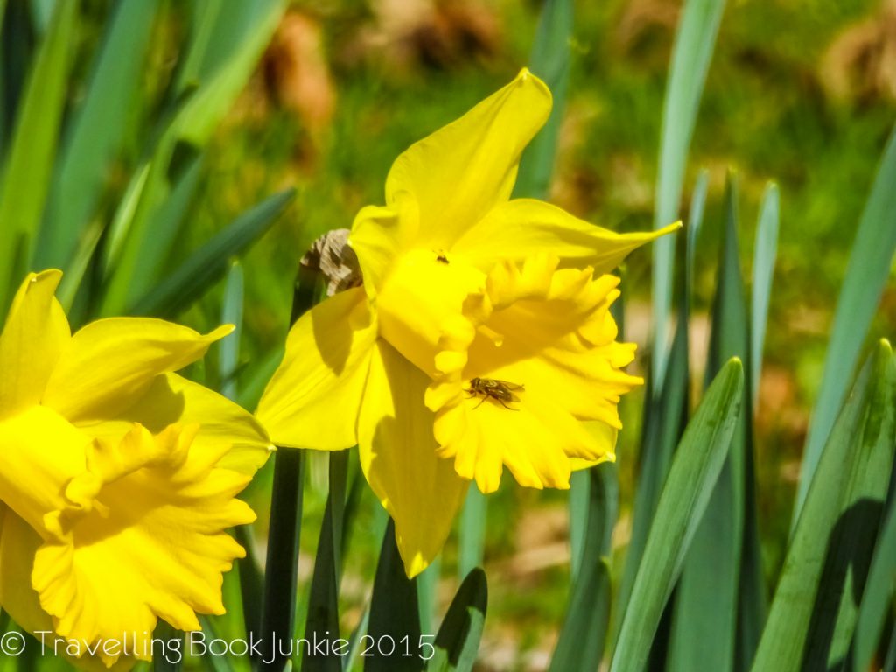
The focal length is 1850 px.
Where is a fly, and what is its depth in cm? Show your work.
Pixel: (493, 390)
Endpoints: (467, 389), (523, 388)
Size in the image = √((523 − 467)² + (389 − 388)²) = 56 px
Actual size ≈ 1.0 cm
Depth = focal length × actual size / size in the image = 1850 × 1.0 / 56 = 33.0 cm
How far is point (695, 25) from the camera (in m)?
0.418
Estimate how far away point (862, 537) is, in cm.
34.1
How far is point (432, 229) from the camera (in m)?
0.340
